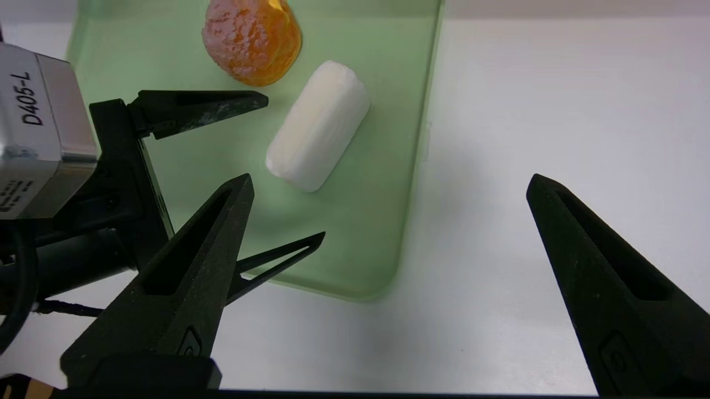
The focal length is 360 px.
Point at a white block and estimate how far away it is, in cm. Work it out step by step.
Location: (331, 106)
Edge pixels: (287, 180), (352, 71)
Size in pixels = sqrt((352 - 287)**2 + (180 - 71)**2) = 127 px
True size ~ 8.3 cm
Depth = focal length * true size / size in pixels = 360 * 8.3 / 127 = 23.5 cm
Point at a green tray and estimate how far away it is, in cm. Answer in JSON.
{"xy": [136, 49], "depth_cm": 36.3}
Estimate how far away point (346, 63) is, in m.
0.296
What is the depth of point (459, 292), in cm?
25.1
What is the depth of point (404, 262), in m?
0.264
